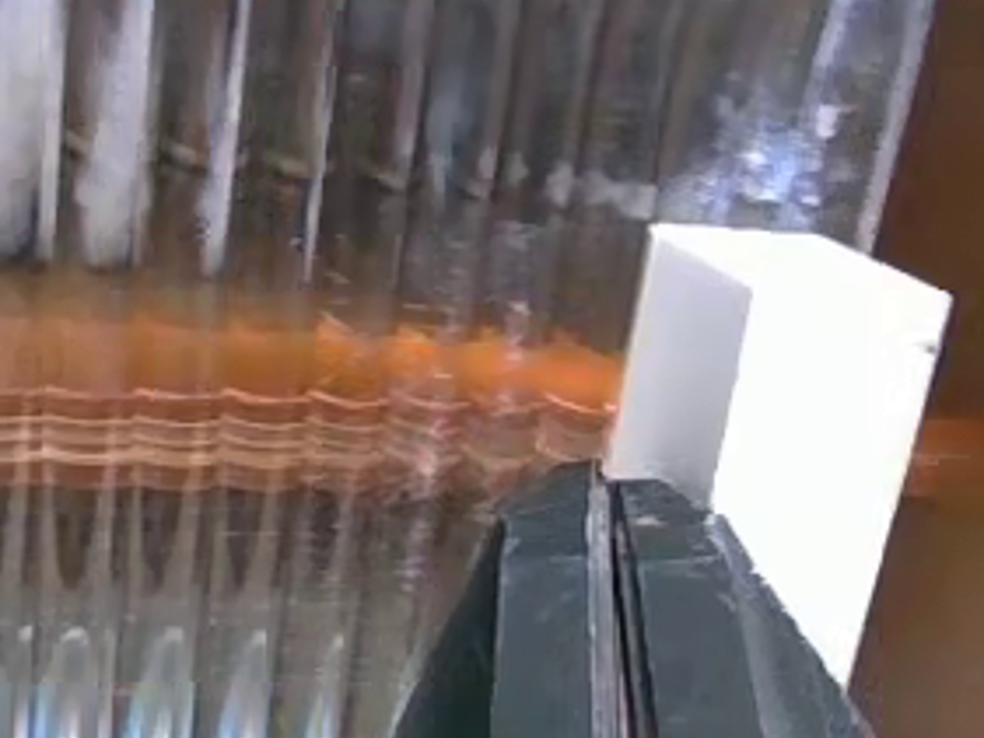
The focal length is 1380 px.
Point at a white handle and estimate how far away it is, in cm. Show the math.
Location: (782, 421)
Edge pixels: (621, 407), (903, 478)
Apparent size = √((903 − 621)² + (478 − 407)²) = 291 px
Actual size ≈ 2.5 cm
Depth = focal length × actual size / apparent size = 1380 × 2.5 / 291 = 11.9 cm
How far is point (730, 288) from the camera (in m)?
0.110
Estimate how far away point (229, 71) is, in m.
0.151
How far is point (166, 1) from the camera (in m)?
0.146
